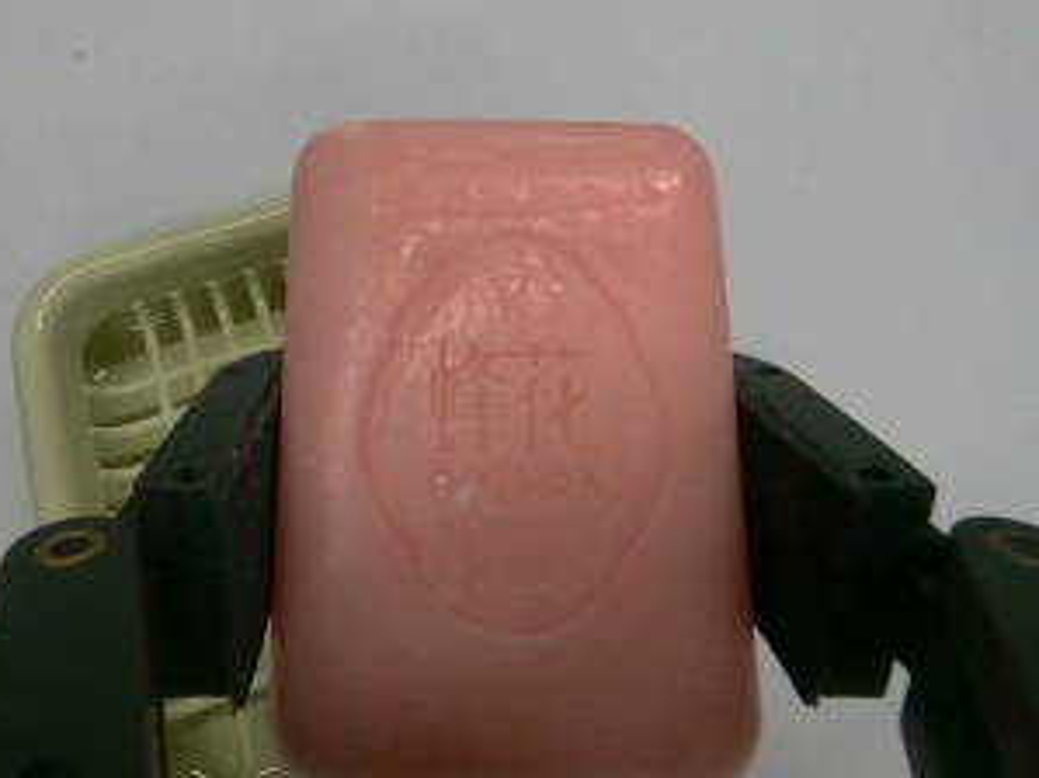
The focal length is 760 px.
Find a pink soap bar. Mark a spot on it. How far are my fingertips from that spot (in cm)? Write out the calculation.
Where the fingertips would meet: at (478, 411), depth ~ 11.4 cm
Pink soap bar: at (512, 599), depth ~ 7.4 cm
Forward = object depth - fingertip depth = 7.4 - 11.4 = -4.0 cm
Right of the fingertips ~ 0.0 cm
Down from the fingertips ~ 1.6 cm
Straight-line distance = sqrt(forward**2 + right**2 + down**2) = sqrt((-4.0)**2 + 0.0**2 + 1.6**2) = 4.3 cm
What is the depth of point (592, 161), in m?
0.081
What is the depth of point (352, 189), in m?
0.081
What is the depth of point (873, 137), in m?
0.213
